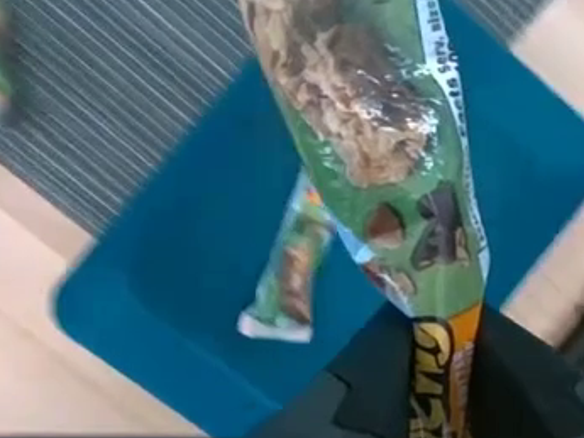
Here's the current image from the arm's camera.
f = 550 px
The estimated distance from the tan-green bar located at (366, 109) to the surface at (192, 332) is 29.2 cm.
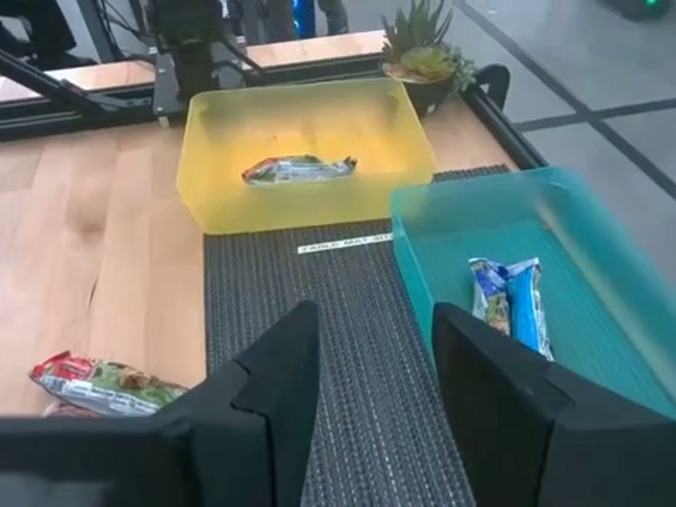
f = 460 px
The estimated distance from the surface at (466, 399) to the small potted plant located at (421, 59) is 57.3 cm.
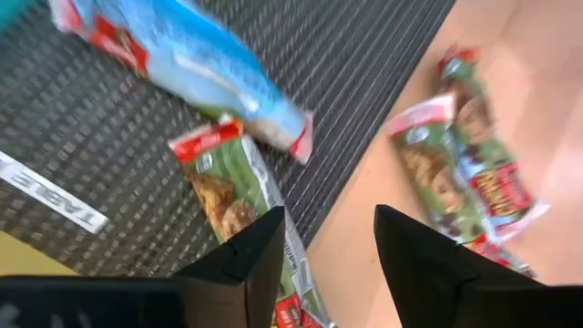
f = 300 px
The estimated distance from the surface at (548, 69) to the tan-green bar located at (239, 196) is 31.3 cm.
